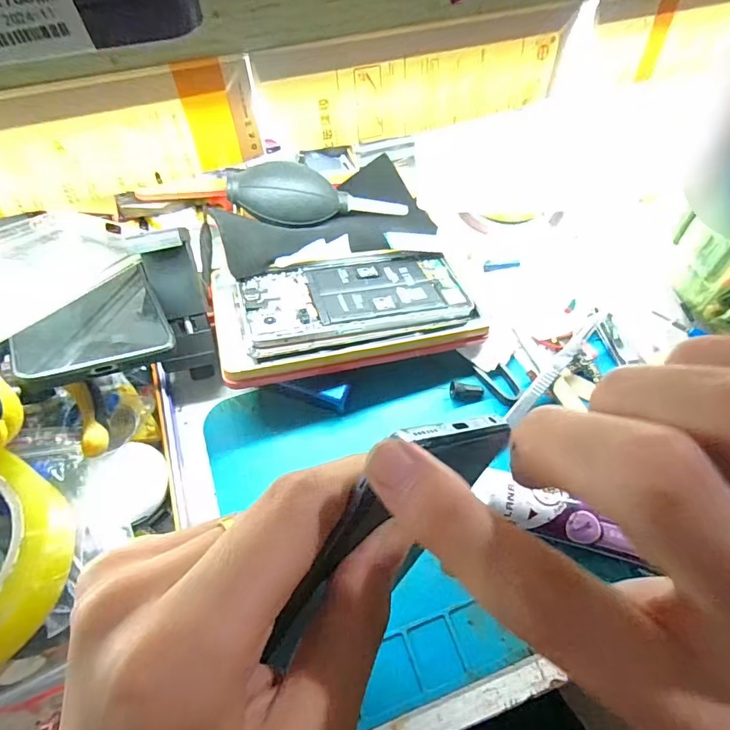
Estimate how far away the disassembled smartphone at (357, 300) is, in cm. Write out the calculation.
Opposite edges: (242, 324), (462, 286)
Real size parallel to the image plane ≈ 15.8 cm
Size in the image = √((462 - 242)² + (324 - 286)²) = 223 px
Focal length ≈ 470 px
Distance = focal length × real size / size in the image = 470 × 15.8 / 223 = 33.3 cm
